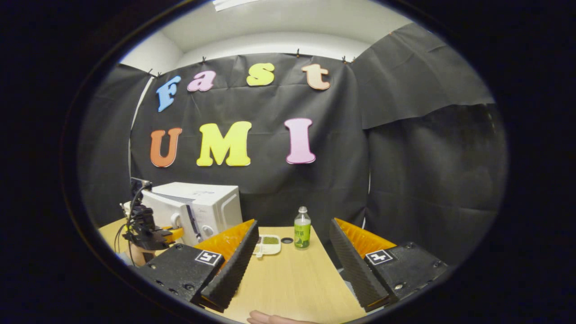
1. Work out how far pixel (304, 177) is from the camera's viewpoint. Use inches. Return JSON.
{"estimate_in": 31.5}
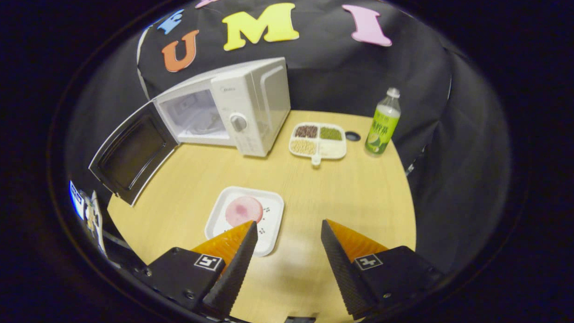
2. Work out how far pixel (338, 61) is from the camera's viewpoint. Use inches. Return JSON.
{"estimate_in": 16.4}
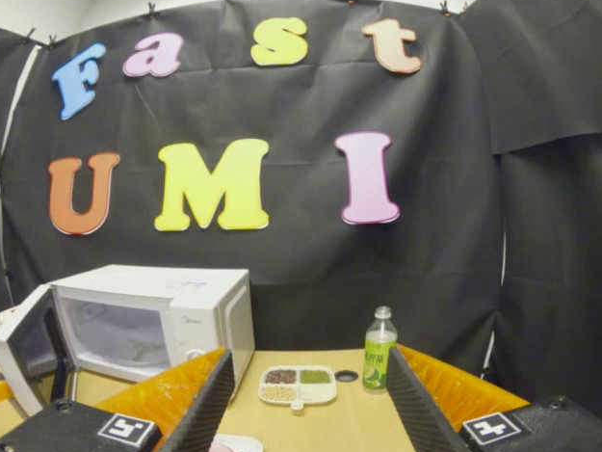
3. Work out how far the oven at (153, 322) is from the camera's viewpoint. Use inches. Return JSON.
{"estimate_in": 29.9}
